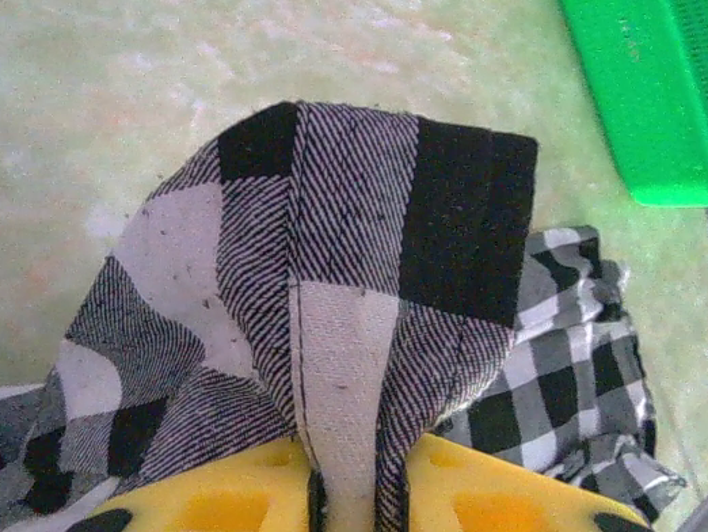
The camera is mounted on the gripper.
Q1. dist the spot at pixel (427, 225) to the spot at pixel (589, 462)? Measure in cm. Format: JSON
A1. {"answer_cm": 42.2}

Q2. dist the spot at pixel (673, 266) to the spot at pixel (365, 3)? Measure in cm. Format: JSON
A2. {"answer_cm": 42.0}

Q3. dist the spot at pixel (661, 481) to the spot at pixel (335, 65)? Measure in cm. Format: JSON
A3. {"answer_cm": 43.2}

Q4. What's nearer the camera in this picture, the spot at pixel (335, 65) or the spot at pixel (479, 52)? Format: JSON
A4. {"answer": "spot at pixel (335, 65)"}

Q5. What is the distance between the camera and the spot at pixel (673, 266)? Measure in cm. Format: JSON
A5. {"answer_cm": 55.7}

Q6. How far into the scene is the spot at pixel (661, 481), counting from the camera? Measure in cm. Format: JSON
A6. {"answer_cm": 45.4}

Q7. Tell which is farther away: the spot at pixel (427, 225) or the spot at pixel (365, 3). Format: JSON
A7. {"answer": "spot at pixel (365, 3)"}

Q8. depth from camera for the spot at pixel (589, 462)
Measure in cm. Format: JSON
A8. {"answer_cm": 42.5}

